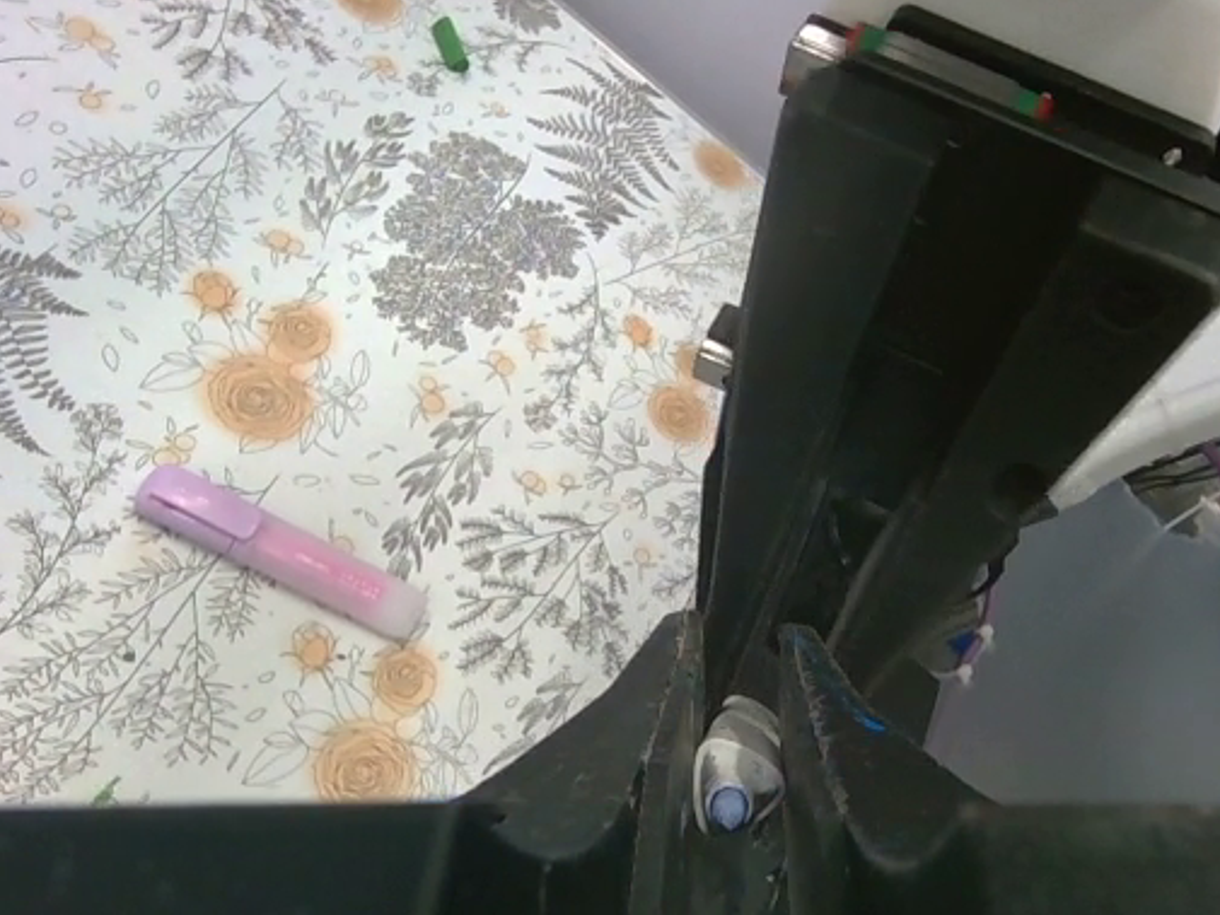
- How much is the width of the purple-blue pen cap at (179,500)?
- 2.4cm
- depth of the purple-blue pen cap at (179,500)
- 36.8cm
